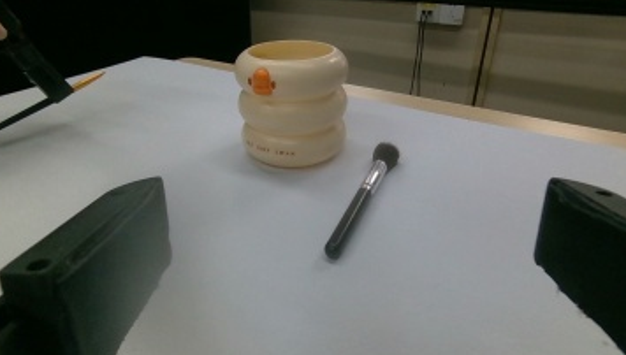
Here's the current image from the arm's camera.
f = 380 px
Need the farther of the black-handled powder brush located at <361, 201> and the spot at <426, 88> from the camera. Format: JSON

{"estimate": "spot at <426, 88>"}

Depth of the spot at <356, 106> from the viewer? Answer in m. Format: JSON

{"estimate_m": 0.487}

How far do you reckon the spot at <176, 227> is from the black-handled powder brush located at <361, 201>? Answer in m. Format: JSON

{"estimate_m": 0.140}

